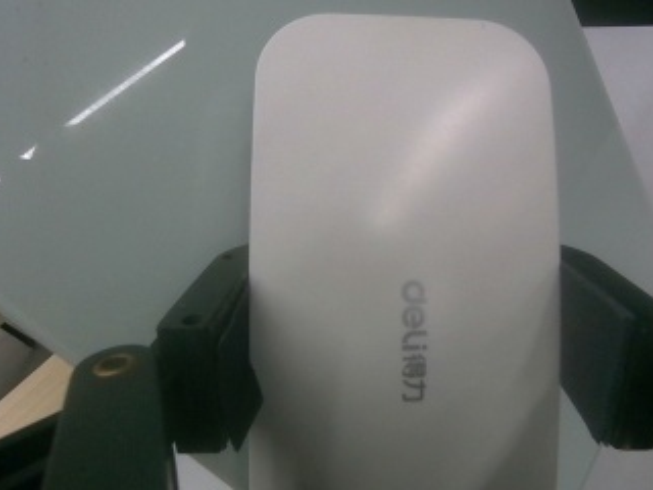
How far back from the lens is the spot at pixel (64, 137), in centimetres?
10.1 centimetres
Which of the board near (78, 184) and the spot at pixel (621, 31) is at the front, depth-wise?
The board near (78, 184)
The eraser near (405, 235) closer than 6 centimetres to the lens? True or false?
False
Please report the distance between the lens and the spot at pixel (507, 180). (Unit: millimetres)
81 millimetres
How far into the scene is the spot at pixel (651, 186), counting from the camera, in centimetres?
28.4 centimetres
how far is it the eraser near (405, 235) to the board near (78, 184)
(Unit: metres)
0.074 metres
